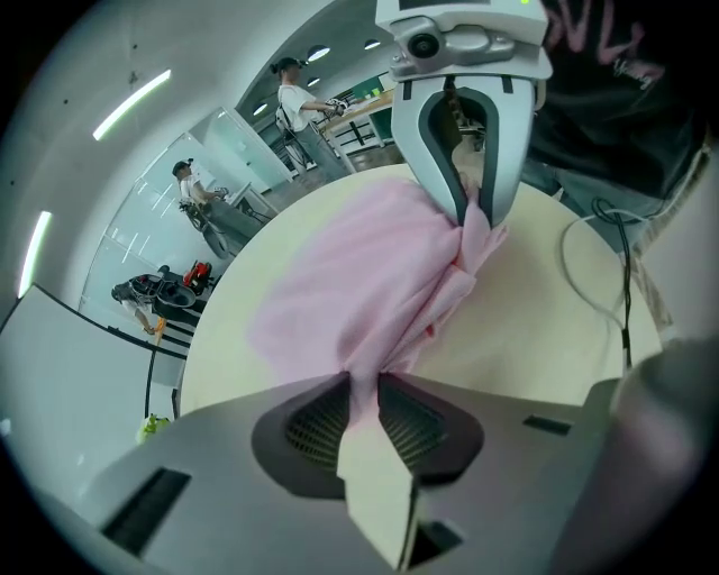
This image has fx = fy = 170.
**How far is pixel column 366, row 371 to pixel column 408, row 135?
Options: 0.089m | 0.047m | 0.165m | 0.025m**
0.165m

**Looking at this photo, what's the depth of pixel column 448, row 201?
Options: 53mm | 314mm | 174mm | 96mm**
96mm

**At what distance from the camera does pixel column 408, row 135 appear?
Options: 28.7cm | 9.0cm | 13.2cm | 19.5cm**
9.0cm

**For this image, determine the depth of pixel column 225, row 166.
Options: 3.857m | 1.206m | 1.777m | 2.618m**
2.618m

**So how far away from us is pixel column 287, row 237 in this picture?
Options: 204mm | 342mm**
342mm

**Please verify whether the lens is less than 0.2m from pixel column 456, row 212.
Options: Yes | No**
Yes

